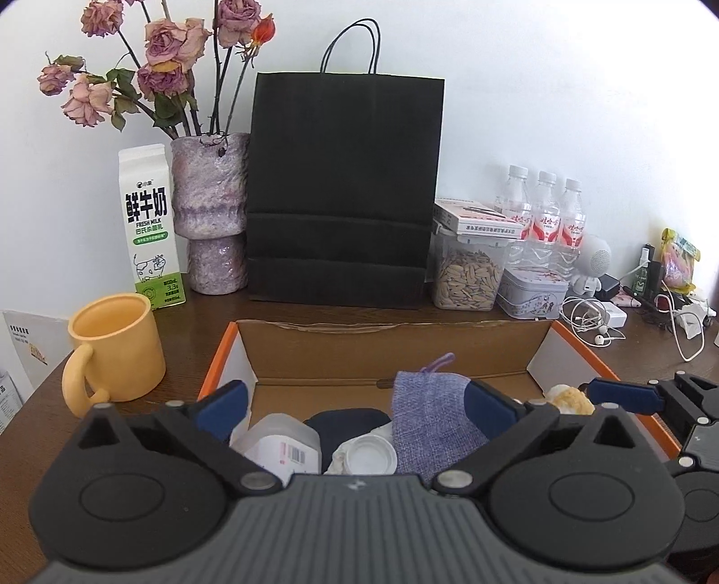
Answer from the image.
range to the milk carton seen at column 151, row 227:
38.1 centimetres.
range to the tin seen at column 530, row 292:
45.7 centimetres.
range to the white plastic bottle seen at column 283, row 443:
17.2 centimetres.
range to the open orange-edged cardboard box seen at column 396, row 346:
30.6 centimetres.
